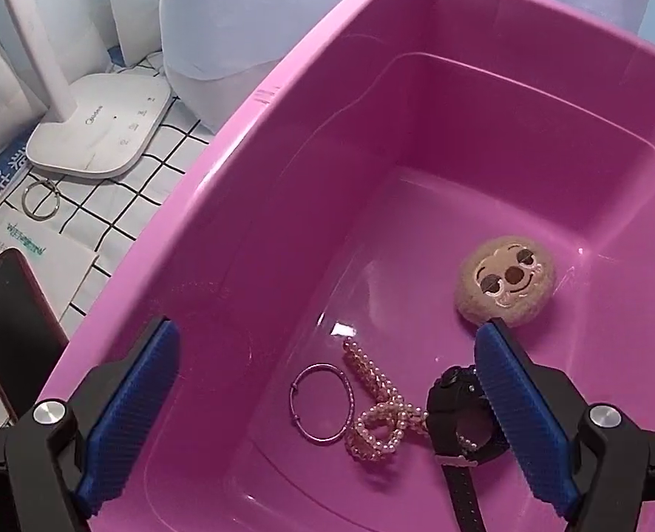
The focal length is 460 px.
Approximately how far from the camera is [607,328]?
276mm

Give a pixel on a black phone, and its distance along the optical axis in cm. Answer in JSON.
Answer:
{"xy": [11, 337], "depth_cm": 30.1}

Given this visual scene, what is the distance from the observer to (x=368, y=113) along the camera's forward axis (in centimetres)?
27.6

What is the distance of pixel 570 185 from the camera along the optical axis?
0.32 metres

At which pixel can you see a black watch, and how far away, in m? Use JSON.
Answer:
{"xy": [458, 429], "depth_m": 0.255}

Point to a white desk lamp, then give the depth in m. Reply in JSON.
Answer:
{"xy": [100, 134], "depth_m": 0.382}

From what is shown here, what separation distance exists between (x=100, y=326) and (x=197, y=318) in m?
0.05

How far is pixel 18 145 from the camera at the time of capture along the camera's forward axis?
0.39 m

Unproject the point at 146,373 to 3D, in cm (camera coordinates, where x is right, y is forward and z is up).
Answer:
(-3.9, 9.2, -2.5)

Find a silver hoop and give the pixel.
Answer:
[323,401]

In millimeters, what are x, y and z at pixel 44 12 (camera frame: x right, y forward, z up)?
(-286, 334, 240)

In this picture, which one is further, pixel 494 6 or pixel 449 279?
pixel 449 279

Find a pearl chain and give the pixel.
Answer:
[378,411]

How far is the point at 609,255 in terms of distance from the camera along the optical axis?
0.31 m

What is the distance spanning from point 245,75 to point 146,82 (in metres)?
0.14

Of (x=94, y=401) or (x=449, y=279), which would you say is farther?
(x=449, y=279)

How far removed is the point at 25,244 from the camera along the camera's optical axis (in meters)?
0.34

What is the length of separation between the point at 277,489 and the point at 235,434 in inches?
1.89

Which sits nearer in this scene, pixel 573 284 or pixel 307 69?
pixel 307 69

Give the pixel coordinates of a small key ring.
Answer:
(42, 200)

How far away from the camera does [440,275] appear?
338mm

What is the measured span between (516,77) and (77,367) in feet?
0.98

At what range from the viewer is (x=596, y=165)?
0.29 m
